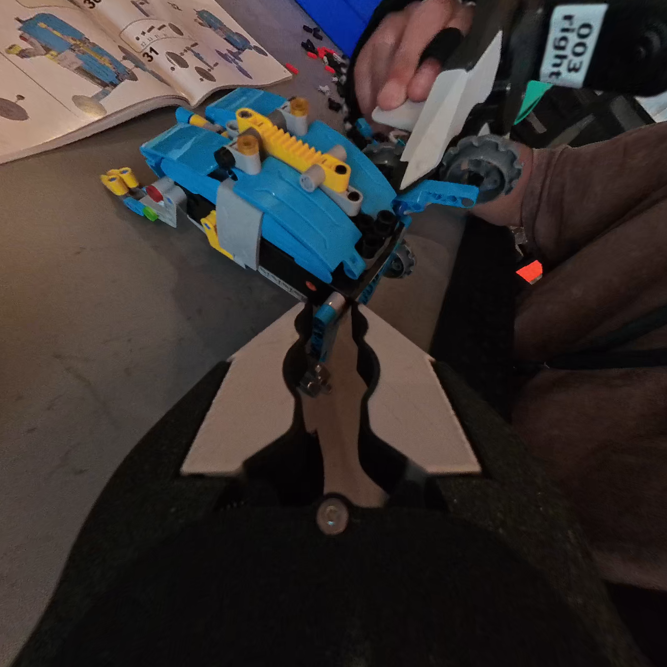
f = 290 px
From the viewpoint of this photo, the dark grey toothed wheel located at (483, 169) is 14 centimetres away.
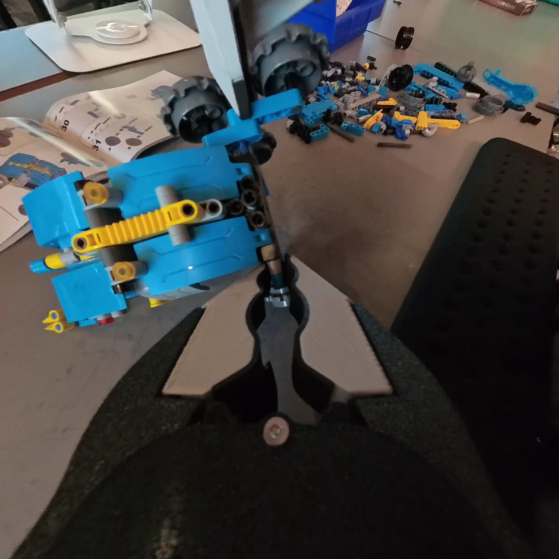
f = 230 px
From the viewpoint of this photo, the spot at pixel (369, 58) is 42 centimetres away.
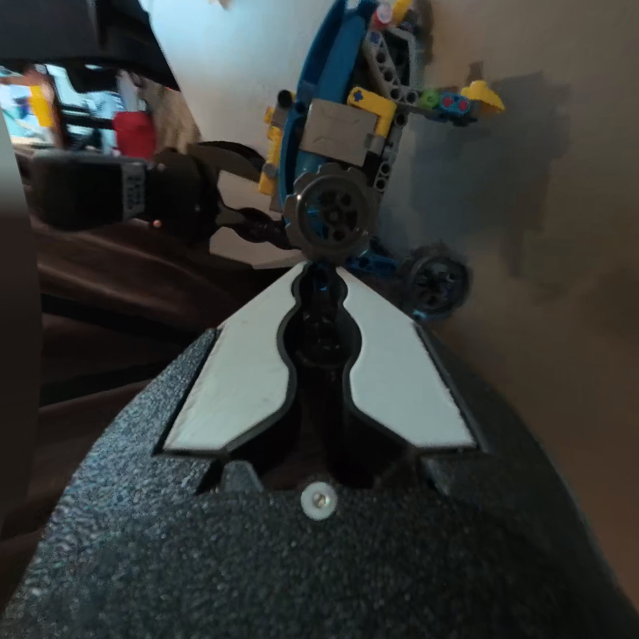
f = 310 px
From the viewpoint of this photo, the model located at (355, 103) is 13 centimetres away.
